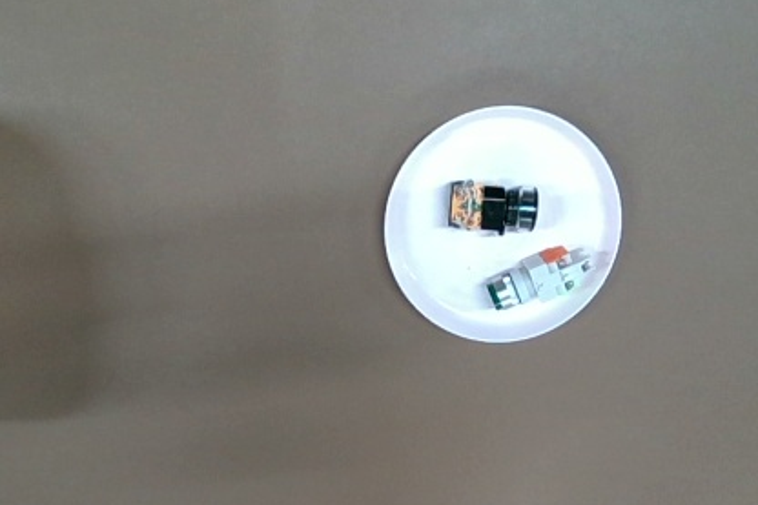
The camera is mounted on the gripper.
### Wider than 0.08 metres? I mean the green cap.
Nope

### depth from camera for the white plate
Use metres.
About 0.567 metres

### In this picture, how far from the camera is the orange switch (metres)?
About 0.529 metres

### What's the as-the-crow-flies distance from the orange switch @ (x=489, y=208) to the green cap @ (x=540, y=279) (metres)?
About 0.070 metres

